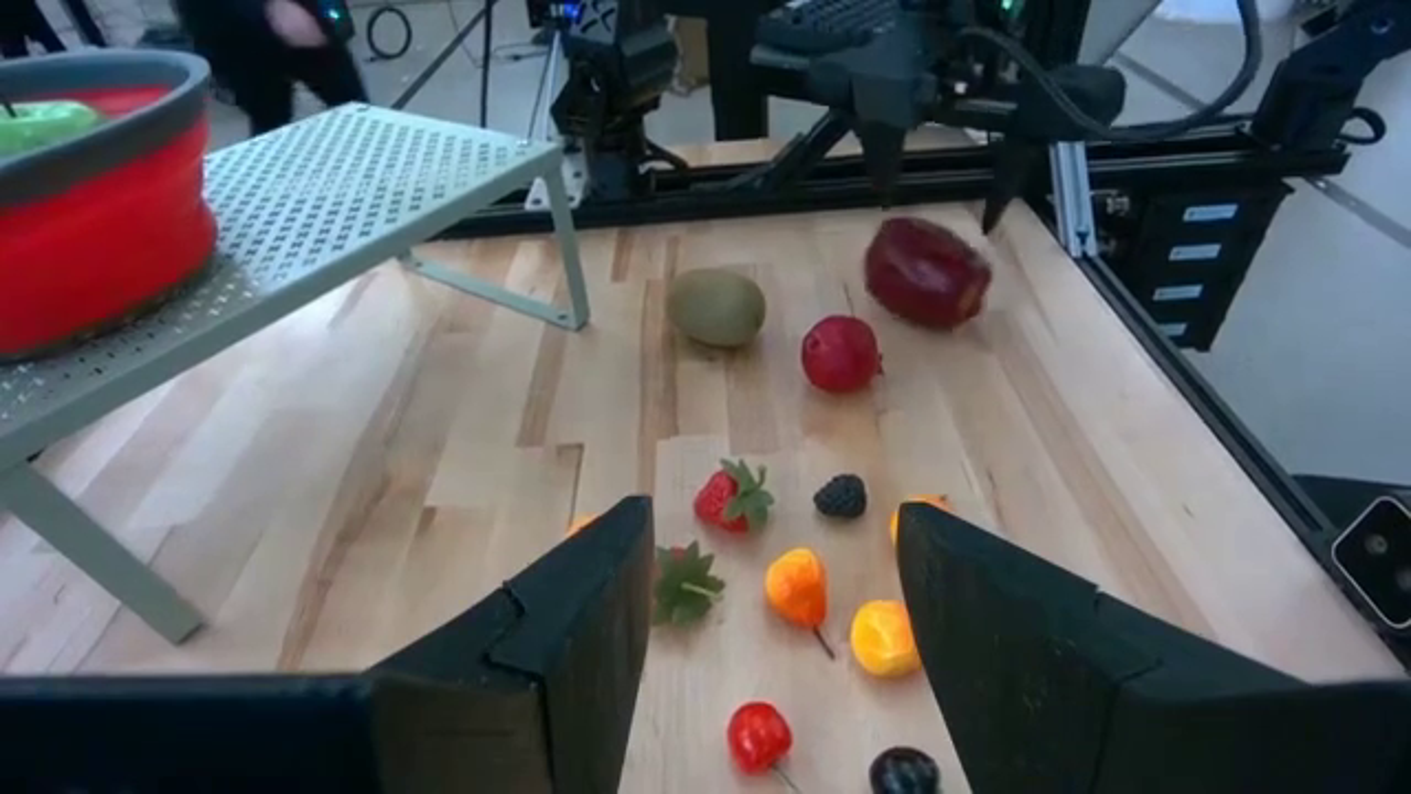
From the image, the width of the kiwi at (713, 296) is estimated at 7 cm.
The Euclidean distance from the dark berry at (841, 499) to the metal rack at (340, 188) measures 33 cm.
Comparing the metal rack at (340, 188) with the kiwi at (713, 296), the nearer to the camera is the metal rack.
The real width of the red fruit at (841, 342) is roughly 5 cm.
